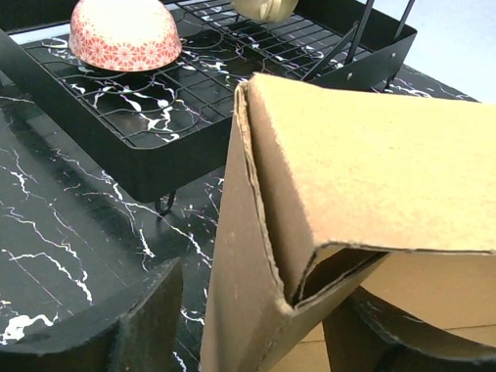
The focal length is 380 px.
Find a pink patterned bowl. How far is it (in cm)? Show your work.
Location: (123, 30)
Edges: (70, 26), (175, 26)
Apparent size = 175 - 70 = 105 px
True size ≈ 10.2 cm
Depth = focal length · true size / apparent size = 380 · 10.2 / 105 = 36.9 cm
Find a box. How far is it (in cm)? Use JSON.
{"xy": [349, 185], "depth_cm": 7.0}
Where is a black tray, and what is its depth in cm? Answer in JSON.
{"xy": [154, 128], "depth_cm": 36.8}
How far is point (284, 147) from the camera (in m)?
0.073
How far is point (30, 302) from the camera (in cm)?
23.6
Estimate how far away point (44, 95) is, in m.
0.299
